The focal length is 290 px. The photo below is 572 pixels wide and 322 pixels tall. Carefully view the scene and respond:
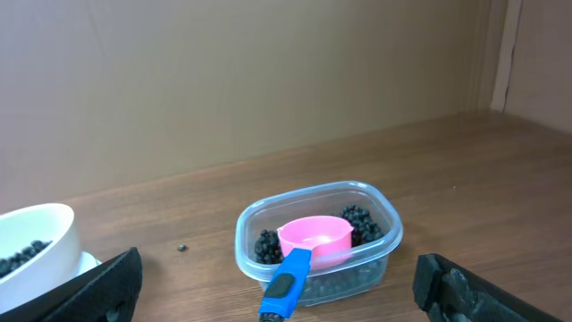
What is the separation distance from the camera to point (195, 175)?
0.610 metres

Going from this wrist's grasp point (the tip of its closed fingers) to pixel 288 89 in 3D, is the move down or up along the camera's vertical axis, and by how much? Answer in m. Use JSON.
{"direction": "up", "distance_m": 0.177}

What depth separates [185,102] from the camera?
1.872ft

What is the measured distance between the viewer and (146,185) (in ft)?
1.996

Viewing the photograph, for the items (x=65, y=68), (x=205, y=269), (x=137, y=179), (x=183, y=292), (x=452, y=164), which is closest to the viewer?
(x=183, y=292)

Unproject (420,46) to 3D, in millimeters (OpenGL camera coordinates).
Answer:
(278, 231, -582)

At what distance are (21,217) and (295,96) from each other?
1.541 feet

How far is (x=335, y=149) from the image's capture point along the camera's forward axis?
1.973 feet

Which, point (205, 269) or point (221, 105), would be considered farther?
point (221, 105)

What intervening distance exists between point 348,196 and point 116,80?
47.3 centimetres

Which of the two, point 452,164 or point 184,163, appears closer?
point 452,164

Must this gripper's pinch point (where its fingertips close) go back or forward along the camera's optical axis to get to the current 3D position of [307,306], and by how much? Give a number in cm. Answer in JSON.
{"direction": "forward", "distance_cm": 19.3}

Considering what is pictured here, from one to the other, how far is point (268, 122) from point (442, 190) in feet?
1.142

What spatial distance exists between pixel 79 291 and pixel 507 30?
77.6 cm

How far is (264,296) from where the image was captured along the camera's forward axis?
0.637ft

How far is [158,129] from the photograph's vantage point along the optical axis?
1.921 feet

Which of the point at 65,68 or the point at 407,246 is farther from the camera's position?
the point at 65,68

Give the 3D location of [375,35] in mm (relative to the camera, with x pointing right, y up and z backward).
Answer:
(181, 243, -561)

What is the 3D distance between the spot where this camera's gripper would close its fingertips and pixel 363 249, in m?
0.170

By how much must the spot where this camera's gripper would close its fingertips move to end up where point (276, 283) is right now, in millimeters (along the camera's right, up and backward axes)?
(-4, -52, -110)

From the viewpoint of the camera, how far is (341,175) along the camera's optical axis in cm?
50.5

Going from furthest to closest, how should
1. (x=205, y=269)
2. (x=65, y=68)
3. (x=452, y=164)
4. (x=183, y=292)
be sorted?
(x=65, y=68) → (x=452, y=164) → (x=205, y=269) → (x=183, y=292)

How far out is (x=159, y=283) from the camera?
352 millimetres

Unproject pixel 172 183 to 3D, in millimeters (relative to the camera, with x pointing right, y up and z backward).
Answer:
(-228, -48, -595)

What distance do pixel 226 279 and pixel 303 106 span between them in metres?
0.381

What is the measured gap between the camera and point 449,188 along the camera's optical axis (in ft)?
1.370

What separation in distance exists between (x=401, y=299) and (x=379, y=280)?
2.6cm
